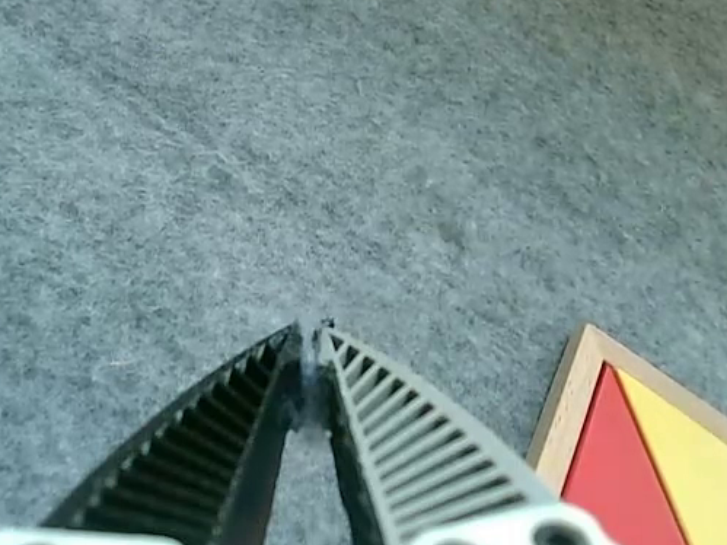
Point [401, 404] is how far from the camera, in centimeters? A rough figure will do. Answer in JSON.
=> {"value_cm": 11}
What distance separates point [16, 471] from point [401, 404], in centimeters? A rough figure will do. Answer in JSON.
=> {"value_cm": 10}
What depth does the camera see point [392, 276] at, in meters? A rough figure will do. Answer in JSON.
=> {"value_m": 0.21}
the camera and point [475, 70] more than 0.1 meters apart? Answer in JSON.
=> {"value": true}
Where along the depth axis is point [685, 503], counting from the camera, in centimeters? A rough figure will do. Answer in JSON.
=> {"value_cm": 20}
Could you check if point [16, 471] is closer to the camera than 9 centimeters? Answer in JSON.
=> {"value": false}
